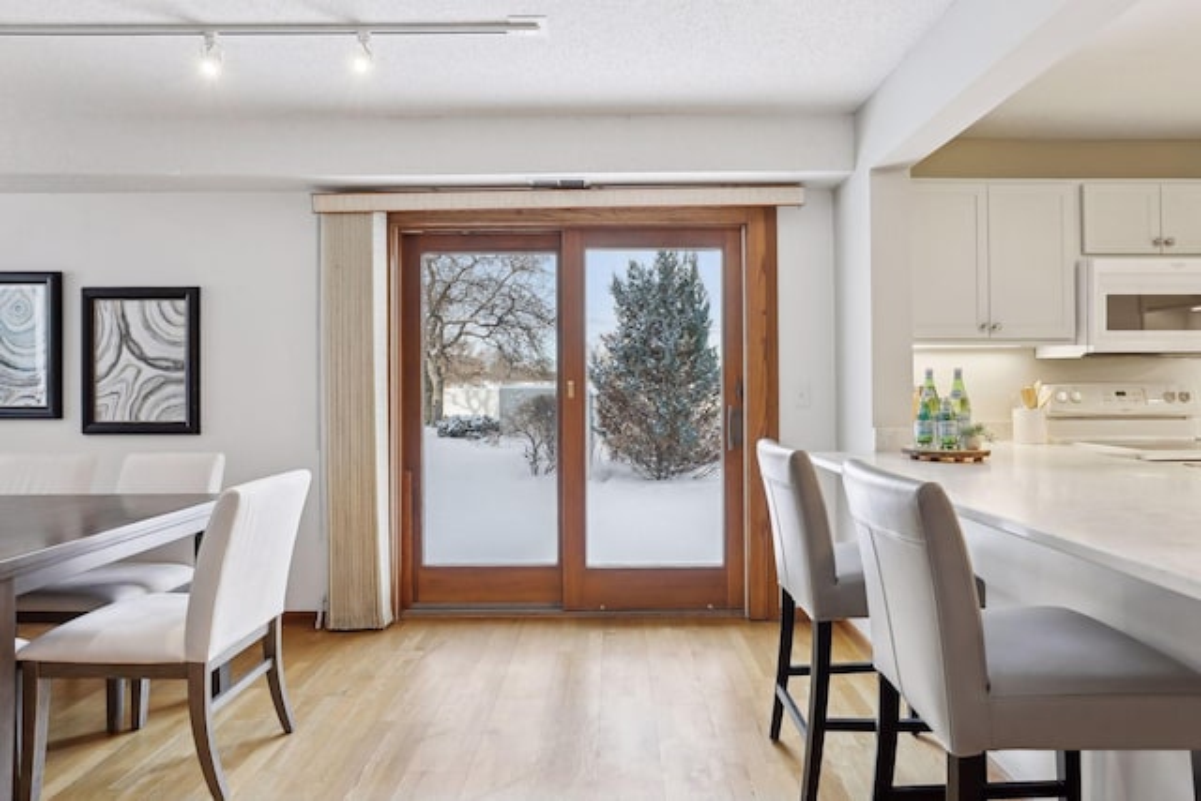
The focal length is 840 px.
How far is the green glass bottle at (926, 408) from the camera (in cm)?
306.1
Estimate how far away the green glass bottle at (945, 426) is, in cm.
293.4
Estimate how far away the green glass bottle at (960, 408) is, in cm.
296.9
